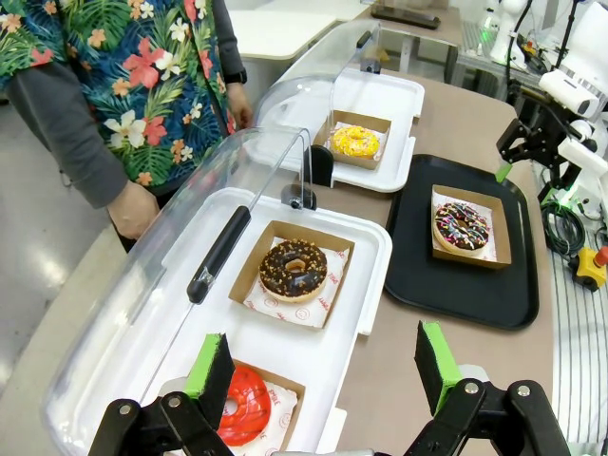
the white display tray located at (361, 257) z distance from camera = 19.8 in
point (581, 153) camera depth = 12.5 in
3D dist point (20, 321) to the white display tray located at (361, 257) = 68.6 in
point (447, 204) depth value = 20.8 in
